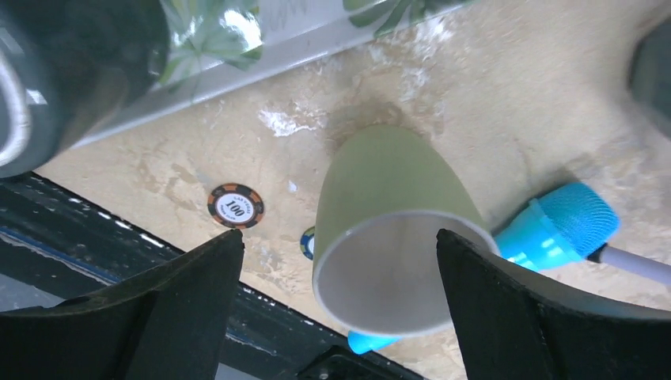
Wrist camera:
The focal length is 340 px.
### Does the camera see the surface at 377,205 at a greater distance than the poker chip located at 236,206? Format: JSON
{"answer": false}

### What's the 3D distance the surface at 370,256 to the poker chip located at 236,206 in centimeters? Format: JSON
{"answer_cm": 11}

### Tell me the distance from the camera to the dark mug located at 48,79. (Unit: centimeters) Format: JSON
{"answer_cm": 11}

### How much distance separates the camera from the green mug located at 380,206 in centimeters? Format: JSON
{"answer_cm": 13}

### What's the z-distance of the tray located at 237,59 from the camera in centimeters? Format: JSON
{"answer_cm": 18}

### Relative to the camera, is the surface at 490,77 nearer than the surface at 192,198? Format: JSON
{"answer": true}

